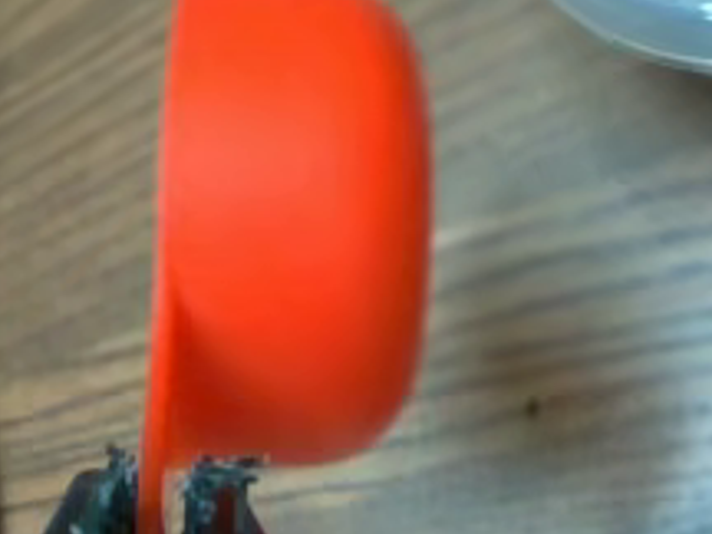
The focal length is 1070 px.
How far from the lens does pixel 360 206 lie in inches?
3.75

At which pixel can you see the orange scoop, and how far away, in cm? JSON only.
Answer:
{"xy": [291, 215], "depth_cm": 9.4}

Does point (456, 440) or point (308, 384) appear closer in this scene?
point (308, 384)

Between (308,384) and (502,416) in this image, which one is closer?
(308,384)

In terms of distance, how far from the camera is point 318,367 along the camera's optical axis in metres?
0.098

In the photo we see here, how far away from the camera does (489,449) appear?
0.791 ft

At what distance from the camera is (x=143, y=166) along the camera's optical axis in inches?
11.51

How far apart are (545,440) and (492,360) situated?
2.0cm

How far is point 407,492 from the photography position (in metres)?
0.245

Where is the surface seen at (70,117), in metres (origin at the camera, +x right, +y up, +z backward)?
(-0.084, 0.044, -0.306)

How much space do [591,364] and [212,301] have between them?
0.157 meters

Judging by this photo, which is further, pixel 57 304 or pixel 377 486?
pixel 57 304

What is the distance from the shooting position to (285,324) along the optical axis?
0.314ft

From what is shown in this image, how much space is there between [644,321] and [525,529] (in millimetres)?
49

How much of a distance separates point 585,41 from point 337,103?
172 mm

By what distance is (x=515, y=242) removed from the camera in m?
0.250

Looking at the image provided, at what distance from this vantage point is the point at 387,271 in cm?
9.7

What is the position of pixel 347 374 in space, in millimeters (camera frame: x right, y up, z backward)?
(-1, -9, -99)
